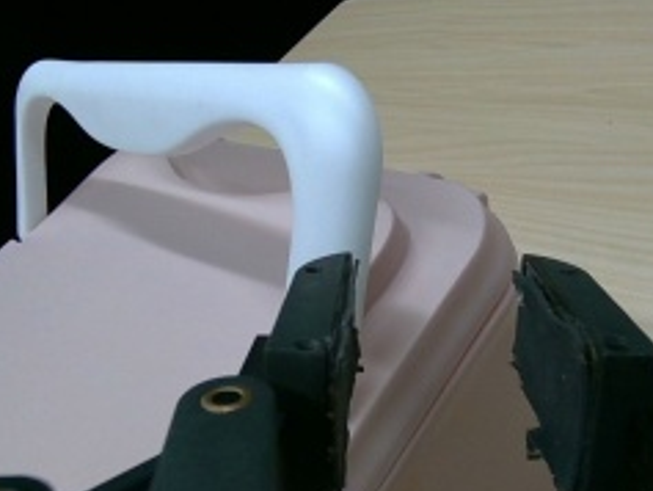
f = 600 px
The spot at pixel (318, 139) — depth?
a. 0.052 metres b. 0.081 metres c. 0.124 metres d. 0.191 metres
c. 0.124 metres
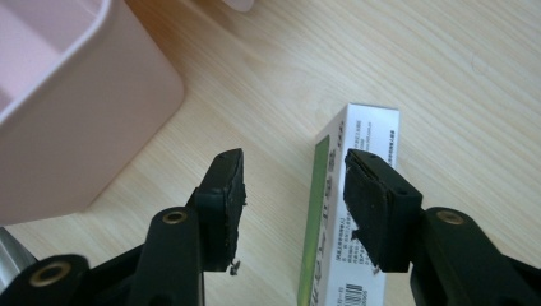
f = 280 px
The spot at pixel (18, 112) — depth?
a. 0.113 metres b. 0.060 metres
a. 0.113 metres
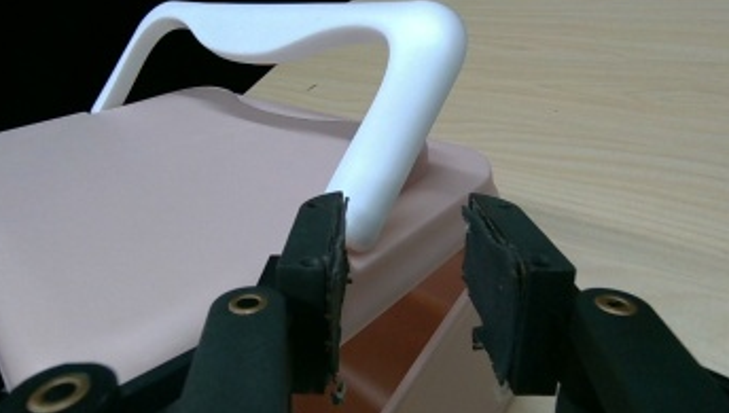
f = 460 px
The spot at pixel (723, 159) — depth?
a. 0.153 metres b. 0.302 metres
b. 0.302 metres
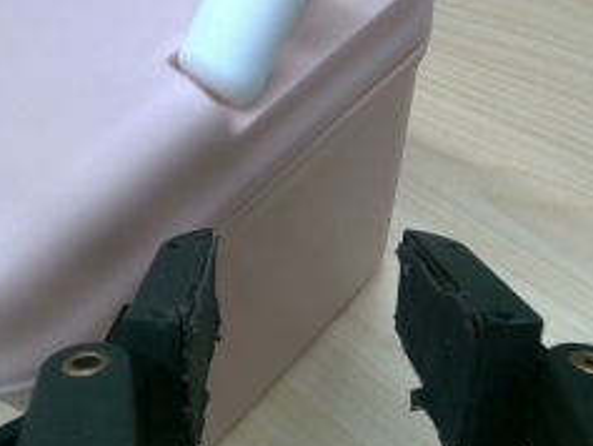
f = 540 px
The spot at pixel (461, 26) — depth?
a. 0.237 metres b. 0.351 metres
b. 0.351 metres
